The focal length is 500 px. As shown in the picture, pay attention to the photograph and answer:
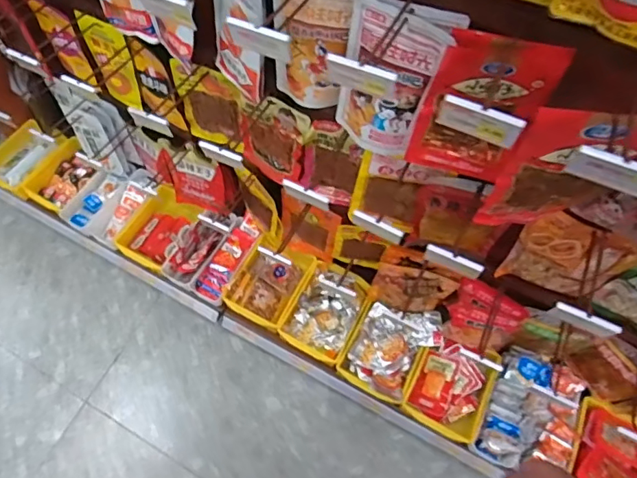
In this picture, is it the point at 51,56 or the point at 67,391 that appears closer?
the point at 51,56

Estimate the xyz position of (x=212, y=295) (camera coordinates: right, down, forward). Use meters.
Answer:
(-0.300, 0.158, 1.383)

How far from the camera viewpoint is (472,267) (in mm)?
775

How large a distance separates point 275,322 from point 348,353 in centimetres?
22.0

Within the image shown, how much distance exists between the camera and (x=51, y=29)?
1.16m

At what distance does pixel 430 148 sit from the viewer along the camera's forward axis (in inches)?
31.29

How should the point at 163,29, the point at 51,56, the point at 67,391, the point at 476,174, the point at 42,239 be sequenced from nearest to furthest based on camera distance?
the point at 476,174
the point at 163,29
the point at 51,56
the point at 67,391
the point at 42,239

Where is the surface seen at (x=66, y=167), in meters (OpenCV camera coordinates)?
(-0.836, -0.234, 1.569)

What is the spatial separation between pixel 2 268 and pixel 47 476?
0.71 metres

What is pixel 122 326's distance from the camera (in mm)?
1543

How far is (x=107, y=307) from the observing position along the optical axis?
1579 mm

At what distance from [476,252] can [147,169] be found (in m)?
0.99

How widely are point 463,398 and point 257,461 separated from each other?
58.5cm

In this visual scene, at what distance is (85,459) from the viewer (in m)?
1.36

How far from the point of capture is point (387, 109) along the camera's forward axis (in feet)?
2.58

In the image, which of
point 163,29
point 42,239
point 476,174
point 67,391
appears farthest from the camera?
point 42,239

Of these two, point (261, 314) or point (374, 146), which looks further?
point (261, 314)

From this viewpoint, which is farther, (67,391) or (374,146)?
(67,391)

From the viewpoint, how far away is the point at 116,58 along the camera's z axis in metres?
1.10

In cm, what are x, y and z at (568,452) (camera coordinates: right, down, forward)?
(57.7, 50.1, 127.0)

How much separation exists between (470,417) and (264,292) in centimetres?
61.0

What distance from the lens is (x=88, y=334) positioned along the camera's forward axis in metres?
1.53

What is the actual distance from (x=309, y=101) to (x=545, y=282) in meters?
0.58
